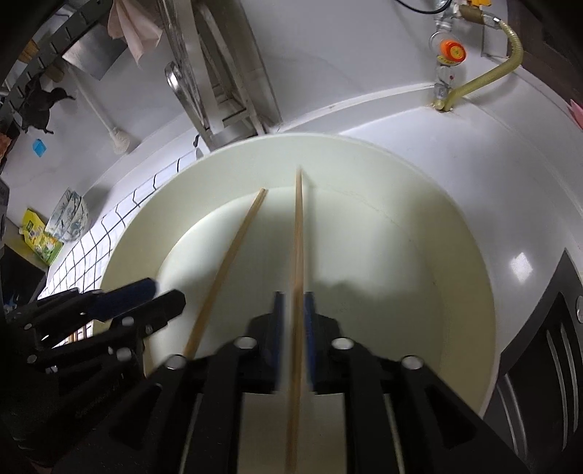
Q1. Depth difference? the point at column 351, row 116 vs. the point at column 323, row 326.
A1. approx. 16.5 centimetres

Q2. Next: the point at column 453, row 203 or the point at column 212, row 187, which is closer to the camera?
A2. the point at column 453, row 203

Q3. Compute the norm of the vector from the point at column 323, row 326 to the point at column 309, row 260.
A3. approx. 8.1 centimetres

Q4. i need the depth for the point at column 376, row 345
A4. approx. 13.3 centimetres

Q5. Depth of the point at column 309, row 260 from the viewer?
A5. approx. 17.1 centimetres

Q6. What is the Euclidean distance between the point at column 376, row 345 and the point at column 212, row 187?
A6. approx. 19.3 centimetres

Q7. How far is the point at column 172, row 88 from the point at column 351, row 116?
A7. approx. 23.0 centimetres

